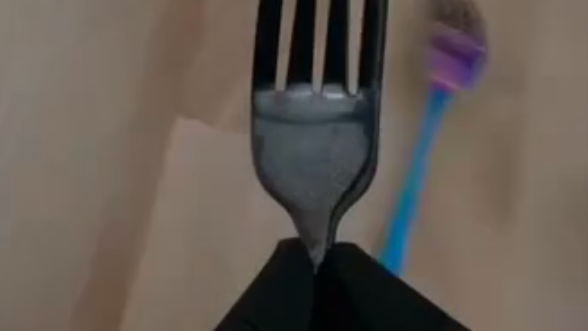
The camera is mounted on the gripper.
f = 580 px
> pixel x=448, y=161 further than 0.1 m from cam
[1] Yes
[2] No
1
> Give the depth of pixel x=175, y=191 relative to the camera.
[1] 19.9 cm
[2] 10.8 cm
1
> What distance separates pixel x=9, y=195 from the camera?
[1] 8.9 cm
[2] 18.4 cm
2
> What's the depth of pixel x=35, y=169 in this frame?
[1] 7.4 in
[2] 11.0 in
1
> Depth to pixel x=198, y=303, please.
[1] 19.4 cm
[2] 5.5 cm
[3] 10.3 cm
1
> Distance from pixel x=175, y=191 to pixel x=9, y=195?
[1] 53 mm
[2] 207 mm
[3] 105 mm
1
